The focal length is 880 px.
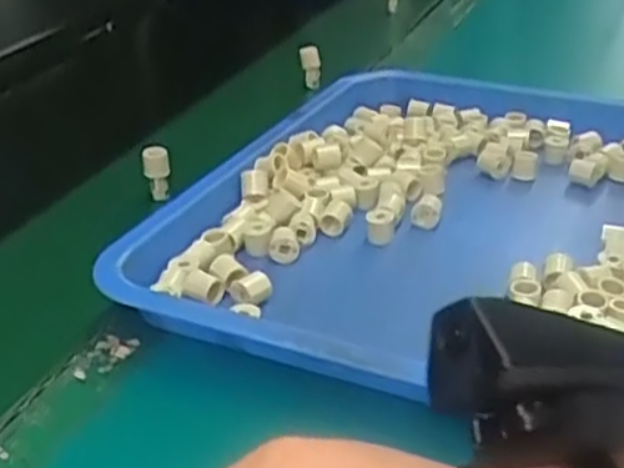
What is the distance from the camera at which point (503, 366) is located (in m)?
0.217

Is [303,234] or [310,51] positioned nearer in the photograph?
[303,234]

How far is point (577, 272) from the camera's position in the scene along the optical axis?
0.540 meters

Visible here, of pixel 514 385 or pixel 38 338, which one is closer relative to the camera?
pixel 514 385

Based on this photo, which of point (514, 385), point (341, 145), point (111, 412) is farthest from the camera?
point (341, 145)

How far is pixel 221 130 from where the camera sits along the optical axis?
1041mm

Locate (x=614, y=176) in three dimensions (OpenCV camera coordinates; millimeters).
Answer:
(244, -46, 704)

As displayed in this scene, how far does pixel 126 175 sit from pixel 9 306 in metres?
0.163

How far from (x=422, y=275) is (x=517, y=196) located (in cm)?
11.5

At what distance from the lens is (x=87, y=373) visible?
52.1cm

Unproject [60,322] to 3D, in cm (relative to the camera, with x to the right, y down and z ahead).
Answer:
(-21.9, 7.7, 77.9)

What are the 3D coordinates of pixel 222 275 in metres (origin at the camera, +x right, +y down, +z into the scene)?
(-0.057, 0.027, 0.571)

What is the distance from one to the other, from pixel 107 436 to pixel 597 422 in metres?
0.310

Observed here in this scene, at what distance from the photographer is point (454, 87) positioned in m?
0.807

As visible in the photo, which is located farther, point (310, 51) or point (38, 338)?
point (310, 51)

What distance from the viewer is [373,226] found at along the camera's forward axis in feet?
2.035

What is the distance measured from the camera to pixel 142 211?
73.2 cm

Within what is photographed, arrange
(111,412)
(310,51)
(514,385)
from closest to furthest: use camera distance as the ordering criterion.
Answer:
(514,385) → (111,412) → (310,51)

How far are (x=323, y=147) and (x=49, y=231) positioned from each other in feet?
0.807

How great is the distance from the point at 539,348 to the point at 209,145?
0.855 m

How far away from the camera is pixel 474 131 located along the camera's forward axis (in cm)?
74.2

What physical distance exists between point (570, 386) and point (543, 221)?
0.453 meters

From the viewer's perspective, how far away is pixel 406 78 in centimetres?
84.0
